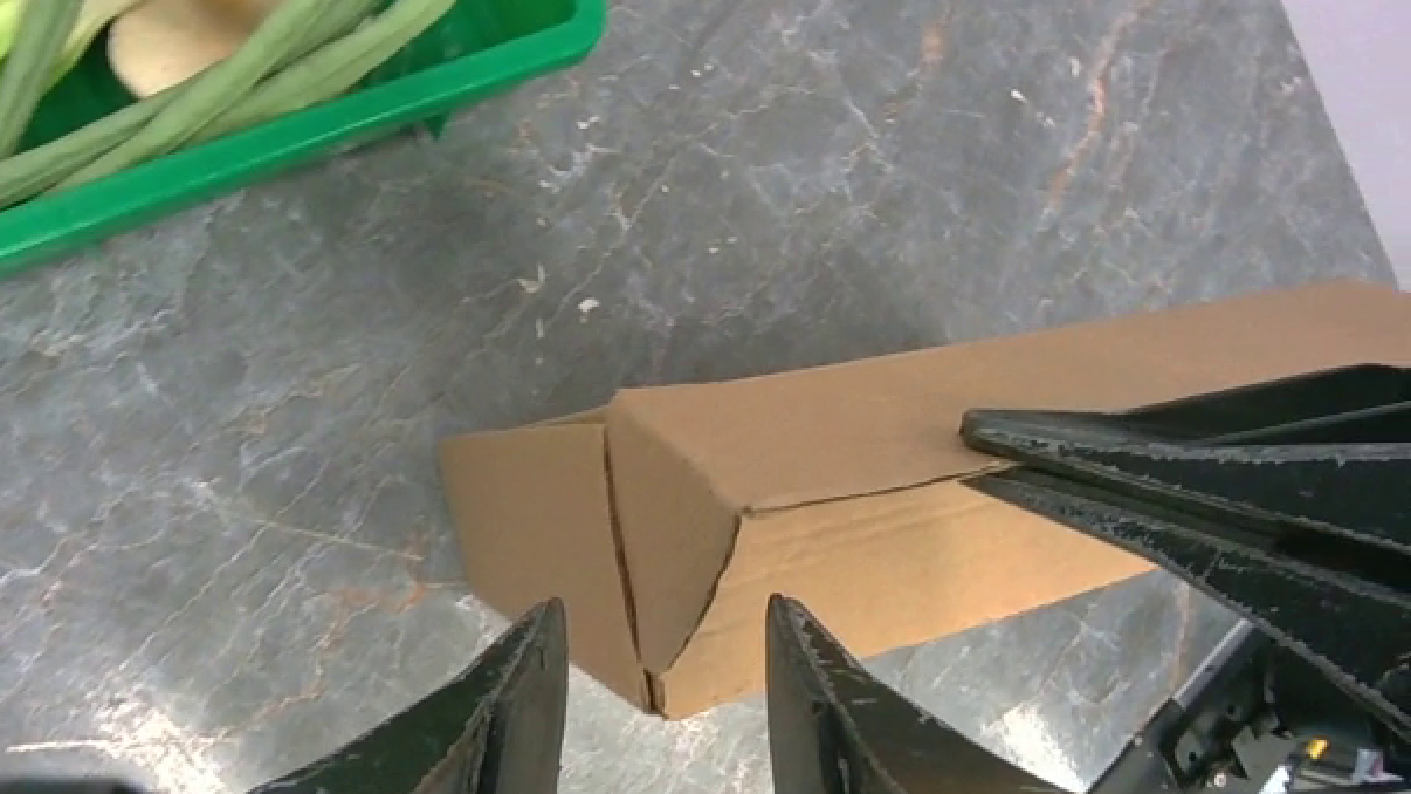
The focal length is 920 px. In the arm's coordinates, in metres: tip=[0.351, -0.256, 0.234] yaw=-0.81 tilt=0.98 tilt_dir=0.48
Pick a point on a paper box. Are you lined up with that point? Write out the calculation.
Paper box: pixel (665, 509)
Going straight down, the gripper lands at: (452, 582)
Gap right in the image ≈ 0.009 m
Gap up in the image ≈ 0.019 m
Image right, in the arm's axes = (cos(yaw), sin(yaw)) = (cos(-0.81), sin(-0.81)) = (0.689, -0.724)
Image up, in the arm's axes = (-sin(yaw), cos(yaw)) = (0.724, 0.689)
Move = gap right × image right + gap up × image up = 0.009 × (0.689, -0.724) + 0.019 × (0.724, 0.689) = (0.020, 0.007) m
Goal = tip + move = (0.351, -0.256) + (0.020, 0.007) = (0.371, -0.249) m
Length of the move = √(0.020² + 0.007²) = 0.021 m
Lined up (within 0.02 m)? 0.021 ≥ 0.02, so no
